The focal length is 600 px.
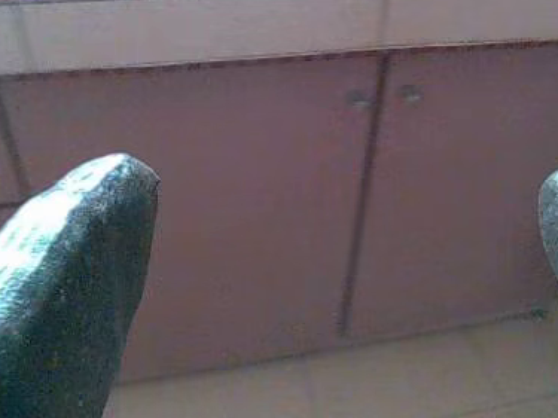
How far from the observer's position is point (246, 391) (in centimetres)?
92.7

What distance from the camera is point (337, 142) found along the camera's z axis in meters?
0.659

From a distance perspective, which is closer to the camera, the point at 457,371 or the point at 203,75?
the point at 203,75

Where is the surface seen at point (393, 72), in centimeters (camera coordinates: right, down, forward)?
(11.9, -14.2, 60.8)

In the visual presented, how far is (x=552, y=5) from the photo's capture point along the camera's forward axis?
532 mm

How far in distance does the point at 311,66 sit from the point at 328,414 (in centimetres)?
54.5

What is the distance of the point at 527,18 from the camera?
53.6cm

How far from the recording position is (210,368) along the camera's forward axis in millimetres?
921

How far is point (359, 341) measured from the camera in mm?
947

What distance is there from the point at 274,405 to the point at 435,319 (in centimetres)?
27.8

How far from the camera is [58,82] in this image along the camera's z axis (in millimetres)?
544

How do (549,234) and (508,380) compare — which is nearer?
(549,234)

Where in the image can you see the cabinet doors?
[276, 186]

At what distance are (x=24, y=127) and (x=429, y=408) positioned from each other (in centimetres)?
68.2

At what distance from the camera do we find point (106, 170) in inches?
3.34

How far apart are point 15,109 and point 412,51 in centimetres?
37.1

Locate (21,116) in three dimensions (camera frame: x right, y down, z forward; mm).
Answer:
(-239, -86, 560)

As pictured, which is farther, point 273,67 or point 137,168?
point 273,67
